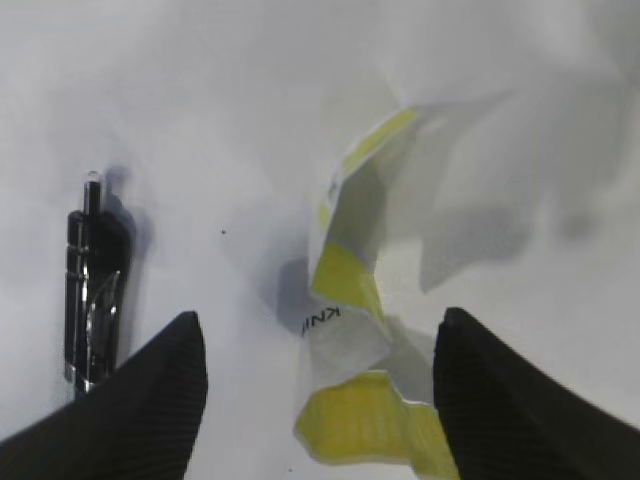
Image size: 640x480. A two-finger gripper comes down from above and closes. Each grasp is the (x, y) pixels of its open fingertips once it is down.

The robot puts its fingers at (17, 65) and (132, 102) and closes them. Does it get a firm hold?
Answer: No

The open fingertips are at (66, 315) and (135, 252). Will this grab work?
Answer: No

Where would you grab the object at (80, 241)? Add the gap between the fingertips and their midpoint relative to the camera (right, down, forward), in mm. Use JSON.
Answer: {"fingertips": [[33, 276], [168, 298]], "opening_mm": 38, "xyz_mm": [-63, 19, 141]}

